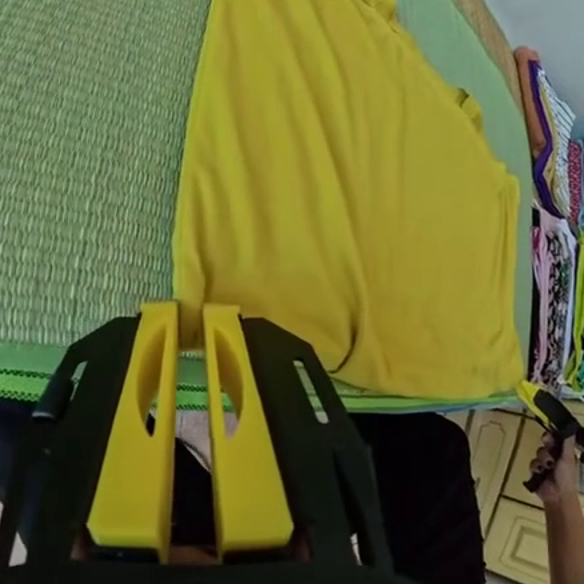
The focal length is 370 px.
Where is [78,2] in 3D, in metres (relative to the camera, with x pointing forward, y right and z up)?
(0.183, -0.128, 0.204)

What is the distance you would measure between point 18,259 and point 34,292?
0.021 meters

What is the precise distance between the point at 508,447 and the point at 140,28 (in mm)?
2069

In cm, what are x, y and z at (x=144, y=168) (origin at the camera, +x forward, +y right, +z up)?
(21.8, -8.9, 8.0)

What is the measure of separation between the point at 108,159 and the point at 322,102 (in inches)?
7.53

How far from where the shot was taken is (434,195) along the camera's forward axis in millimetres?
449

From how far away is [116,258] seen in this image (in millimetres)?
203

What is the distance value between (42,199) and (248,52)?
0.191 meters

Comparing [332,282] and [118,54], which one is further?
[332,282]

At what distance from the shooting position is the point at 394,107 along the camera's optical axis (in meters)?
0.395

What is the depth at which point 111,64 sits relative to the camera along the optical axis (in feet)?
0.662

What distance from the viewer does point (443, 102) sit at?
474 millimetres

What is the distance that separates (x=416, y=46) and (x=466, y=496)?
73.3cm

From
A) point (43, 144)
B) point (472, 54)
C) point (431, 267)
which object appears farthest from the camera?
point (472, 54)

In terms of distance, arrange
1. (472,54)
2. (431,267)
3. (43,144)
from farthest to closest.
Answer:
(472,54), (431,267), (43,144)

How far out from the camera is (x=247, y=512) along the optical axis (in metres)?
0.063

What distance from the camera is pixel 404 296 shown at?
39.3 cm

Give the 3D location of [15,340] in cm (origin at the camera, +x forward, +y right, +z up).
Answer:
(15.9, -14.4, -2.4)

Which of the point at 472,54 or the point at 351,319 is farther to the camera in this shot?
the point at 472,54

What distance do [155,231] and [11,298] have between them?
3.80 inches

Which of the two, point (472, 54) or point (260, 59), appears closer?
point (260, 59)

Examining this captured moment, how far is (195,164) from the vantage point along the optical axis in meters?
0.226

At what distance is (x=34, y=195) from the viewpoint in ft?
0.555
